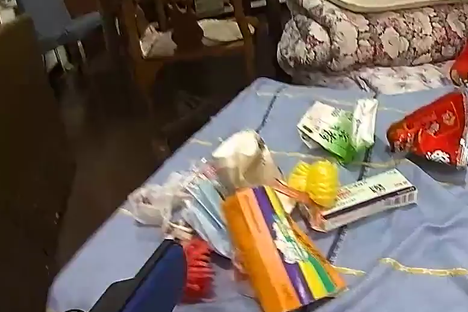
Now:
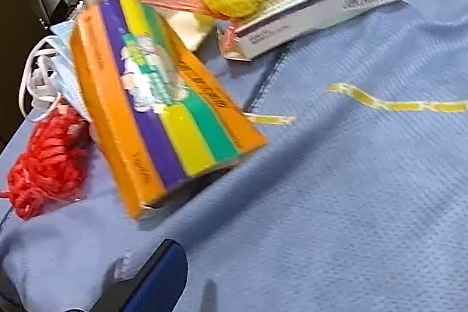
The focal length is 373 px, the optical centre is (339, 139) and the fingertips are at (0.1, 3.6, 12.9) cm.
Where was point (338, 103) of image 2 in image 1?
[386, 268]
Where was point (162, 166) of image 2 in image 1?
[301, 293]
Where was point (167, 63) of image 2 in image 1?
[294, 235]
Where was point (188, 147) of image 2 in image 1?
[315, 284]
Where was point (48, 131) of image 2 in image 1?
[195, 255]
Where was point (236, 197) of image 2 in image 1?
out of view
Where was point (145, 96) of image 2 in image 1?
[290, 254]
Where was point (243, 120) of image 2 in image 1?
[334, 271]
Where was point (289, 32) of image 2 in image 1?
[351, 218]
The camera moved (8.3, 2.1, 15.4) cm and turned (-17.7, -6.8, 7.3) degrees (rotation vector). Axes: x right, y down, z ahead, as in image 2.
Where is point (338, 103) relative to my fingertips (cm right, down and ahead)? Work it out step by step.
Match in image 1: (386, 268)
Lens distortion: small
Corrected for the turn = (386, 268) rotated by (17.7, 6.8, -7.3) degrees = (437, 140)
Parallax in x = 437 − 338 = 99 px
Pixels from centre = 437 − 339 = 98 px
Depth = (focal length × move right − pixels from centre × move ahead) ÷ parallax = (373 × 8.3 − 98 × 15.4) ÷ 99 = (3095.9 − 1509.2) ÷ 99 = 1586.7 ÷ 99 = 16.0 cm
Right of the camera = (x − centre x) × depth ÷ focal length = (338 − 339) × 16.0 ÷ 373 = 0.0 cm
Down from the camera = (y − centre y) × depth ÷ focal length = (103 − 139) × 16.0 ÷ 373 = -1.5 cm
From the fingertips = (right, down, depth) − fingertips = (0.0, -1.5, 16.0) − (0.1, 3.6, 12.9) = (-0.1, -5.1, 3.1) cm
Between the fingers? no
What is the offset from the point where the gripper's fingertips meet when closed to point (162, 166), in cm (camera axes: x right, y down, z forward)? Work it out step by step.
Match in image 1: (301, 293)
Lens distortion: large, but it mostly cancels out here
Corrected for the turn = (301, 293) rotated by (17.7, 6.8, -7.3) degrees = (358, 170)
Parallax in x = 358 − 162 = 196 px
Pixels from centre = 358 − 339 = 19 px
Depth = (focal length × move right − pixels from centre × move ahead) ÷ parallax = (373 × 8.3 − 19 × 15.4) ÷ 196 = (3095.9 − 292.6) ÷ 196 = 2803.3 ÷ 196 = 14.3 cm
Right of the camera ≈ -7.4 cm
Down from the camera ≈ 1.1 cm
From the fingertips = (right, down, depth) − fingertips = (-7.4, 1.1, 14.3) − (0.1, 3.6, 12.9) = (-7.5, -2.5, 1.4) cm
Between the fingers? no
